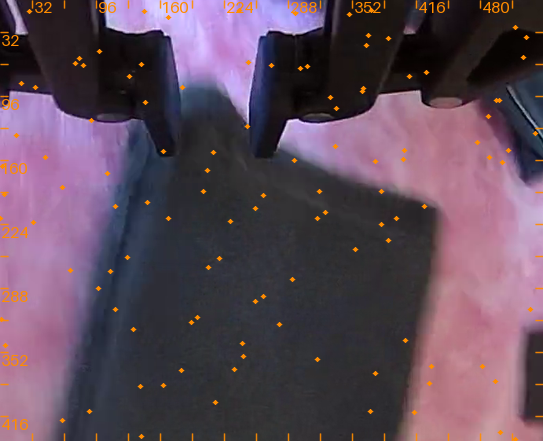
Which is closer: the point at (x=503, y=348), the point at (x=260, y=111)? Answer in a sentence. The point at (x=260, y=111) sits closer.
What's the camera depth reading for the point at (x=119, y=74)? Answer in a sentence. It's about 10.0cm away.
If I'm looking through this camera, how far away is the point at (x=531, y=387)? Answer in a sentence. It's about 40.9cm away.
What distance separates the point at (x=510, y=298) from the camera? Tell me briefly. About 38.7cm from the camera.
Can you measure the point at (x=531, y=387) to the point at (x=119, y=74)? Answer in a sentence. I get 41.3cm.
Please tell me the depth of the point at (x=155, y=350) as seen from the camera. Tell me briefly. Depth: 18.2cm.
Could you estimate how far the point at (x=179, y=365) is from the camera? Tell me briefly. Roughly 18.7cm from the viewpoint.
